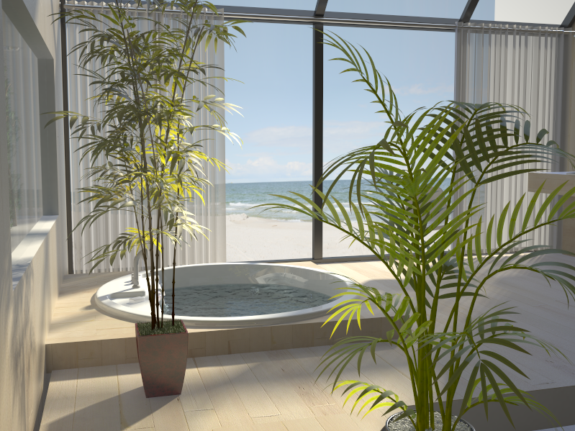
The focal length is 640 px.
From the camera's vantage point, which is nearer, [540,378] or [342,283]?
[540,378]

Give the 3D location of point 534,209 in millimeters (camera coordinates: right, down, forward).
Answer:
(2301, -55, 5978)

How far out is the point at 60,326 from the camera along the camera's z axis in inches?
125

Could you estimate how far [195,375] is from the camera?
9.33ft

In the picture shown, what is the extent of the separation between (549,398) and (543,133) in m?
1.36

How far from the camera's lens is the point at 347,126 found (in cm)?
1591

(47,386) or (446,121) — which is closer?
(446,121)

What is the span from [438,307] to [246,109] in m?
12.1

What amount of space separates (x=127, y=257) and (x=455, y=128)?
11.9ft

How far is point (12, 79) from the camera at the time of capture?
236cm

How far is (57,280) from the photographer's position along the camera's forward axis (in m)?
3.78

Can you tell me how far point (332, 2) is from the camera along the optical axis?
1557 cm

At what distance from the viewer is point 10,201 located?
2.23 meters

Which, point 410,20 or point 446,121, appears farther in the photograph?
point 410,20

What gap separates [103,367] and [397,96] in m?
13.9

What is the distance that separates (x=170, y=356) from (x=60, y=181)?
2164 mm

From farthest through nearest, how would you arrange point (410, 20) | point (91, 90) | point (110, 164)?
point (410, 20)
point (91, 90)
point (110, 164)

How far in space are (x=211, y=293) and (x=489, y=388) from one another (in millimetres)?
2909

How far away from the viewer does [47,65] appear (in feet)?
12.8

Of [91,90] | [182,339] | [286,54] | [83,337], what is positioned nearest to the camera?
[182,339]

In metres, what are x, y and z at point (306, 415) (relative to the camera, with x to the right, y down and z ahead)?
(0.07, 0.76, 2.43)

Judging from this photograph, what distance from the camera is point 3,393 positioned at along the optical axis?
1.68 m

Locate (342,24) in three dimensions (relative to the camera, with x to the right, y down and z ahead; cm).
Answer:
(47, -163, 539)
